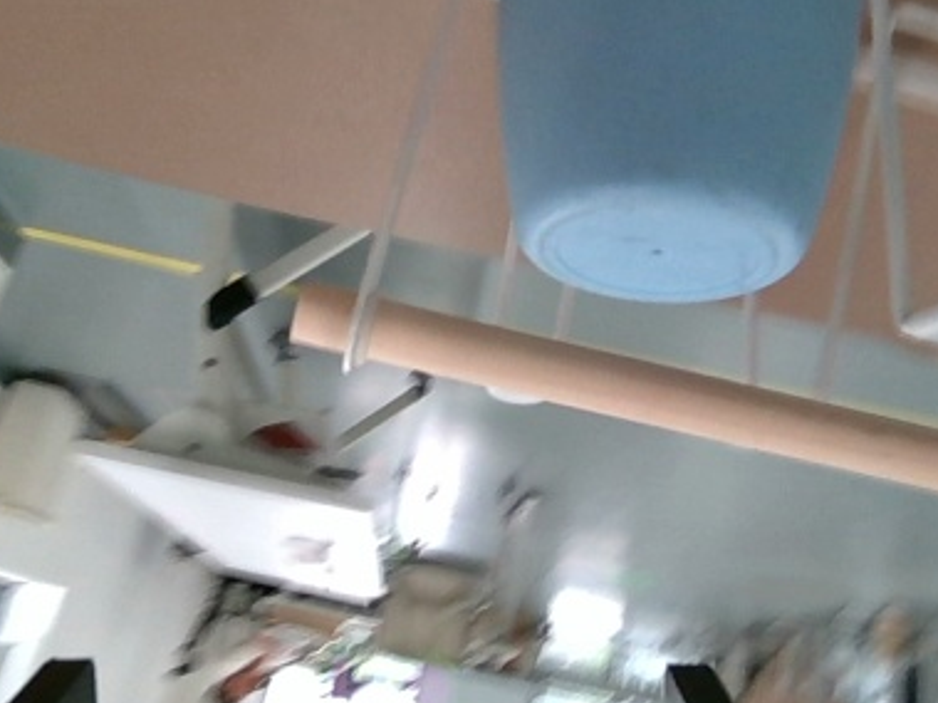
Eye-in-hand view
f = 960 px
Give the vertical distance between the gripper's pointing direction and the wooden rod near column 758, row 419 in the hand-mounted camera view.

1.4 inches up

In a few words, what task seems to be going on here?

Possibly handling a cup near a rack

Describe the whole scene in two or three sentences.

A blue cup hangs into the top of a tilted view, near pale thin bars and a round light-brown wooden rod. Behind them are a brown surface and a grey floor with a yellow line. The lower part of the background is a blurry, cluttered room with a white table-like surface and bright patches of light.

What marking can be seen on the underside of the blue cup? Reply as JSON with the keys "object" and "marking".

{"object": "blue cup", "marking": "a round ring outline with a small dark dot near the middle"}

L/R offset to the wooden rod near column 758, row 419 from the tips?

3.1 inches to the right

